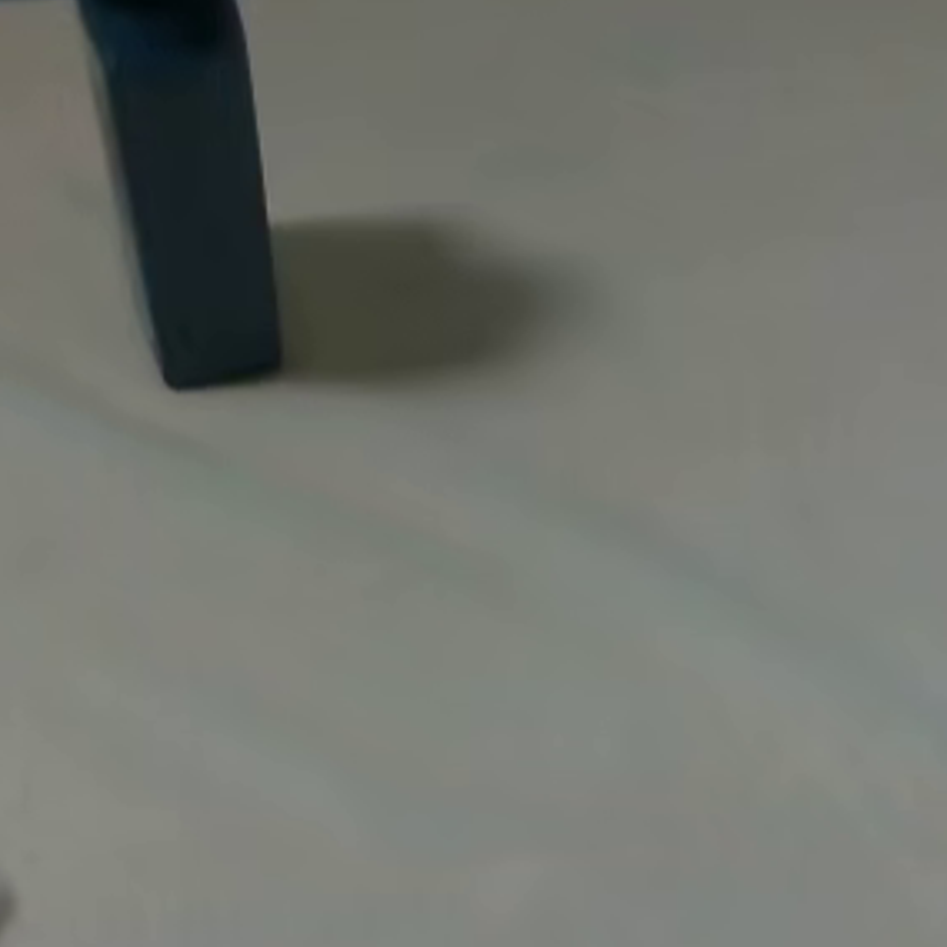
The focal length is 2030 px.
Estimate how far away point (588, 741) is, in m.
0.47
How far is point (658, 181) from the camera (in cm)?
59.5
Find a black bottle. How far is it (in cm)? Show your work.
Position in the image: (175, 121)
Edges: (101, 112), (251, 81)
Apparent span = √((251 - 101)² + (112 - 81)²) = 153 px
Actual span ≈ 3.5 cm
Depth = focal length · actual span / apparent span = 2030 · 3.5 / 153 = 46.4 cm
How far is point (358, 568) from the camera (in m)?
0.50
